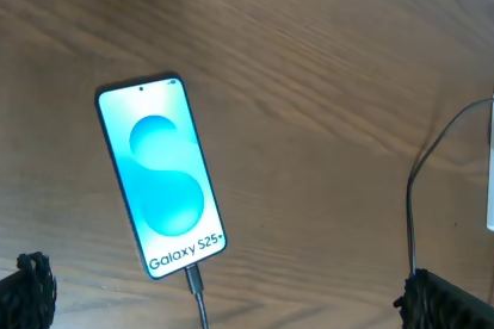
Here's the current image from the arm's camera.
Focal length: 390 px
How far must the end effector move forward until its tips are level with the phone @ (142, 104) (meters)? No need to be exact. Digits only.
0.23

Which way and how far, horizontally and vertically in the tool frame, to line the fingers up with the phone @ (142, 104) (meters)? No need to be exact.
0.07 to the left and 0.03 down

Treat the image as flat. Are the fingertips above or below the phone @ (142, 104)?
below

